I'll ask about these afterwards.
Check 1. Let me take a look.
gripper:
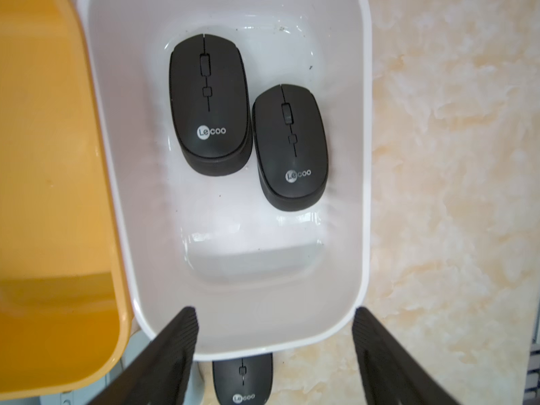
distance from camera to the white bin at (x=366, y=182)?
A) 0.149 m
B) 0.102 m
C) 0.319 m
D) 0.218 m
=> A)
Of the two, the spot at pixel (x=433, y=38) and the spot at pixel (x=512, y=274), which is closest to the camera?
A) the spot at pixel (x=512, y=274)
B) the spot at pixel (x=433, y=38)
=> B)
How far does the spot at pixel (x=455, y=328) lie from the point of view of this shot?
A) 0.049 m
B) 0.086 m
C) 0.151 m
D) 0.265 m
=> D)
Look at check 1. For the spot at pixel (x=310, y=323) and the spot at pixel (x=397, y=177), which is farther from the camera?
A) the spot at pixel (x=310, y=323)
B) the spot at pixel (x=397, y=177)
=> B)
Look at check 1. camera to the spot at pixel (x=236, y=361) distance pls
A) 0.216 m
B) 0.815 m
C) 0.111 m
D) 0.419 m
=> A)
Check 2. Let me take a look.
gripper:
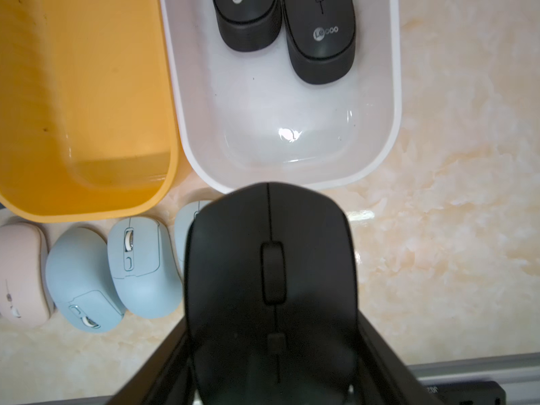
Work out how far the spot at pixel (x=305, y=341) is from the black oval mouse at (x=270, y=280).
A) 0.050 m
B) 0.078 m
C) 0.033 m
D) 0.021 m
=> D)
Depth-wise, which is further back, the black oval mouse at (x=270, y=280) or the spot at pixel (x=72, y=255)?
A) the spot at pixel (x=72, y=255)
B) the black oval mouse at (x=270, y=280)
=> A)
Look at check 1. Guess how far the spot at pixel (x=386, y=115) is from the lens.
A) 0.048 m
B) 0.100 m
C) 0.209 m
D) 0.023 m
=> C)
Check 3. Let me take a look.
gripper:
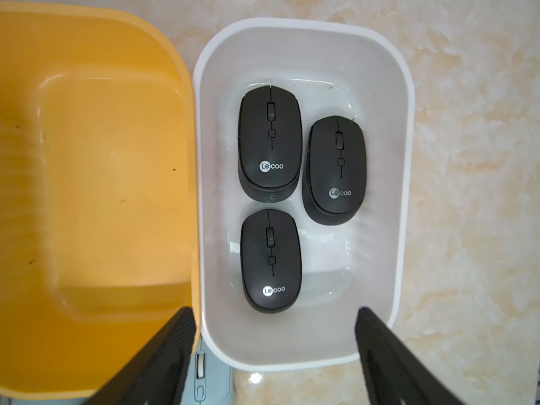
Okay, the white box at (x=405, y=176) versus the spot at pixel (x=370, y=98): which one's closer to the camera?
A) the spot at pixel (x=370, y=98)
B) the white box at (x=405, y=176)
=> B)
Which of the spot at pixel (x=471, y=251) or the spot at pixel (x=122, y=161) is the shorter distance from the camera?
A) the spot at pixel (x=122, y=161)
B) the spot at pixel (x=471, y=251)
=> A)
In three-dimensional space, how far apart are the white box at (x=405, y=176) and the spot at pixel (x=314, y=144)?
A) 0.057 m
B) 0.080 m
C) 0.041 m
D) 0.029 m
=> B)
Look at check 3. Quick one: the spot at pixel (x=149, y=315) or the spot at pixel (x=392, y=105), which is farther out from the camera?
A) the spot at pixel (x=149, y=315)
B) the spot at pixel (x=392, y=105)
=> A)
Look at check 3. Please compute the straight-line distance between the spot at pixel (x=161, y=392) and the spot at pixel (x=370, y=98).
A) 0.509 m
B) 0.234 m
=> B)
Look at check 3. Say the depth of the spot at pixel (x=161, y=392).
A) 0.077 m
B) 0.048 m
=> A)
